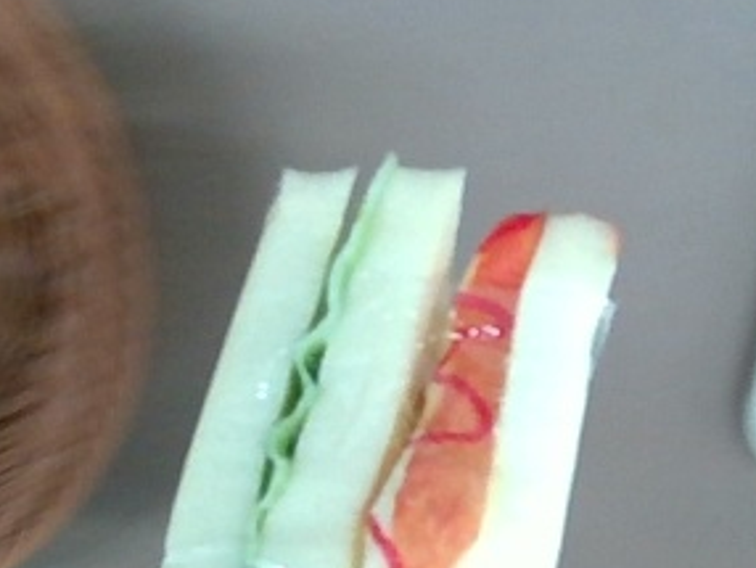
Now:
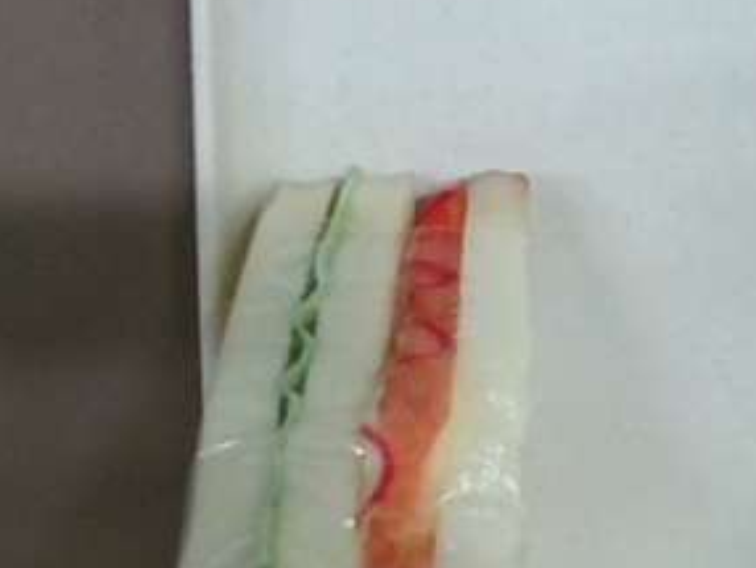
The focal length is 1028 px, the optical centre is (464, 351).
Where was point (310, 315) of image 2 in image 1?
moved
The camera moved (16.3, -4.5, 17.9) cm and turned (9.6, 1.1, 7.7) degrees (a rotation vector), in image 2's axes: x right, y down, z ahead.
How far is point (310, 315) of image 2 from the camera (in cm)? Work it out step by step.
In image 1: it moved, so can't triangulate
Depth: about 16.9 cm
